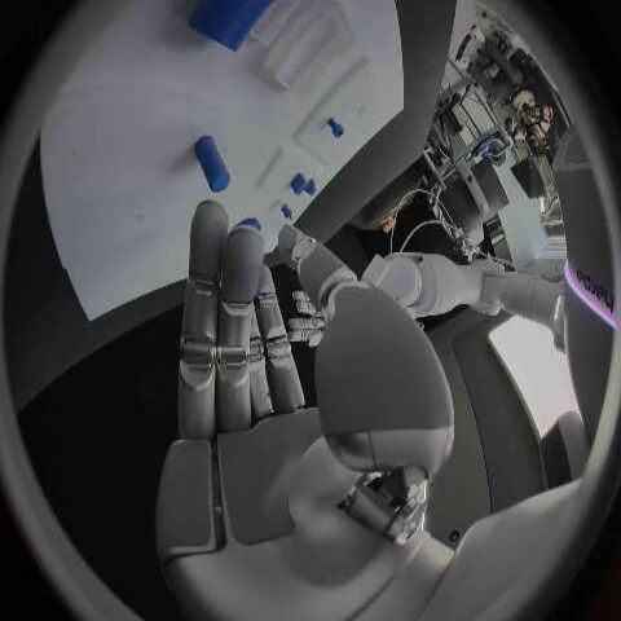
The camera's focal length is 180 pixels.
Relative to the camera, the spot at pixel column 241, row 163 sits at a depth of 15.0 centimeters.
Seen from the camera, the spot at pixel column 300, row 159 lies at a depth of 20.2 centimeters.
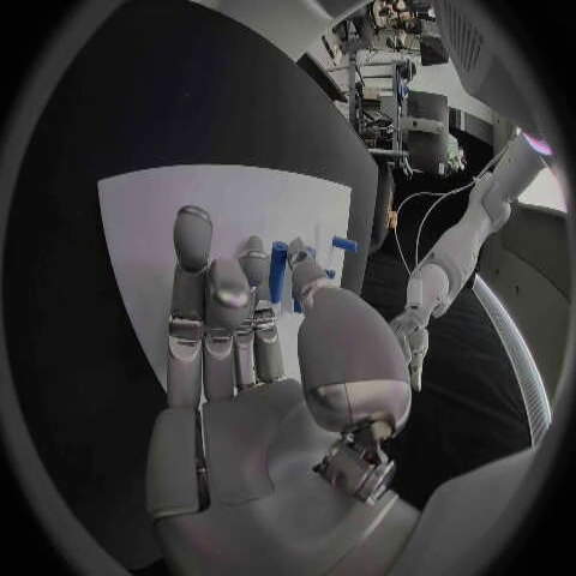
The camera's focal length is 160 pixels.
Relative to the camera, the spot at pixel column 227, row 173 sits at a depth of 10.5 centimeters.
Seen from the camera, the spot at pixel column 365, row 167 lies at a depth of 38.0 centimeters.
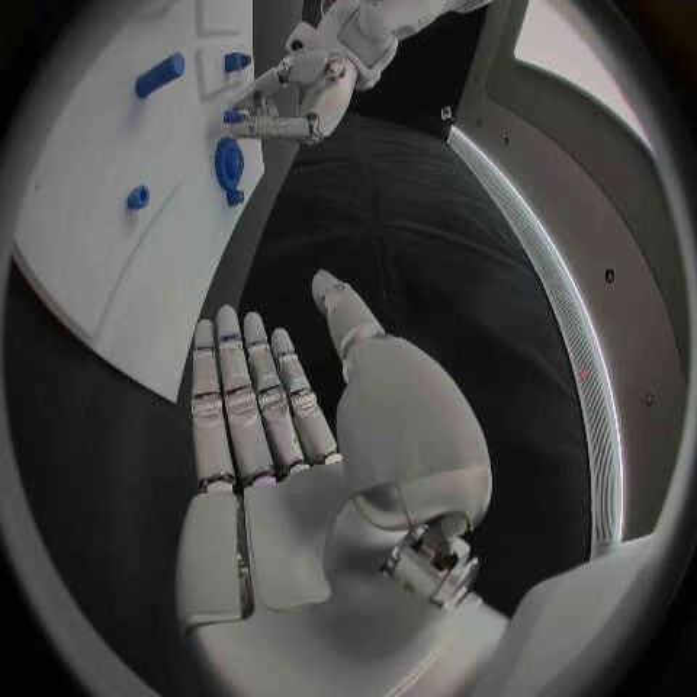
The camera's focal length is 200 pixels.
Relative to the camera, the spot at pixel column 234, row 209 sits at a depth of 24.5 centimeters.
Seen from the camera, the spot at pixel column 180, row 311 lies at a depth of 15.8 centimeters.
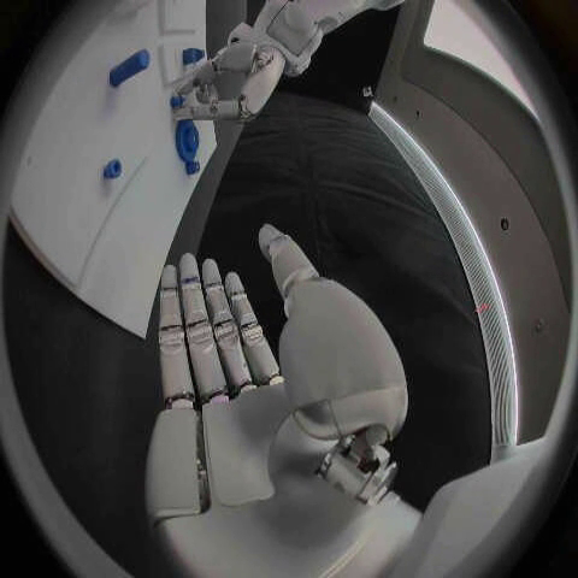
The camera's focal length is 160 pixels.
Relative to the camera, the spot at pixel column 170, row 243 sits at a depth of 20.6 centimeters.
Seen from the camera, the spot at pixel column 216, row 170 lies at a depth of 37.8 centimeters.
